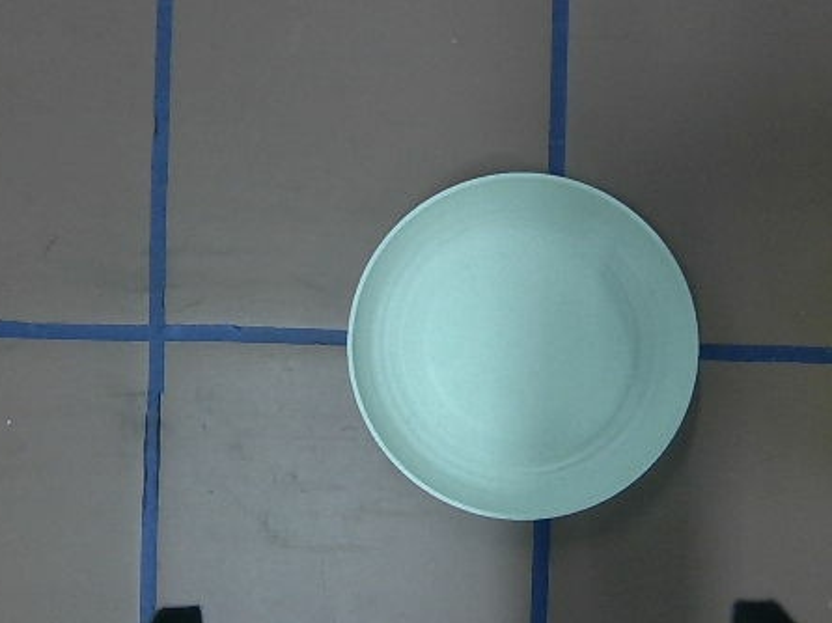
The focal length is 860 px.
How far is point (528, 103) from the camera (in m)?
0.519
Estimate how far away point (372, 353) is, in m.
0.514
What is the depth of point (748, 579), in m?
0.514
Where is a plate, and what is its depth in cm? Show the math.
Location: (525, 349)
Edge pixels: (399, 223), (646, 470)
Apparent size = √((646 − 399)² + (470 − 223)²) = 349 px
Physical size ≈ 20.0 cm
Depth = focal length × physical size ÷ apparent size = 860 × 20.0 ÷ 349 = 49.3 cm
